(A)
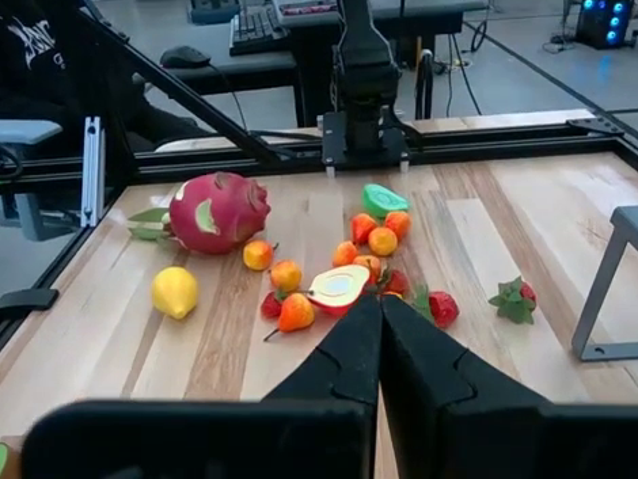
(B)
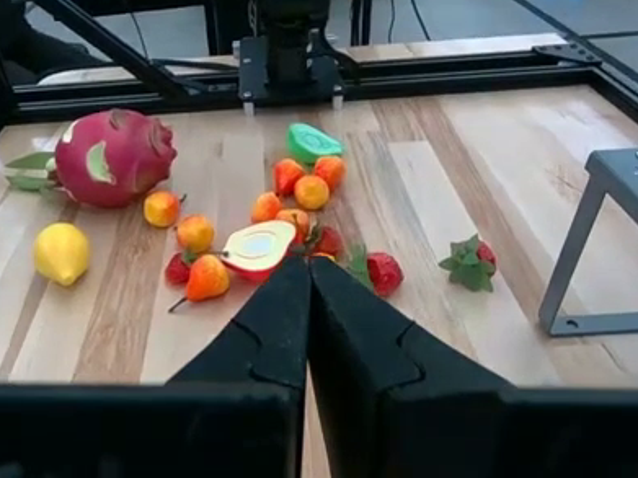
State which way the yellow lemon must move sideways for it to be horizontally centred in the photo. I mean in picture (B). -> Right
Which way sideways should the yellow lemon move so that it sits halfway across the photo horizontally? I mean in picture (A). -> Right
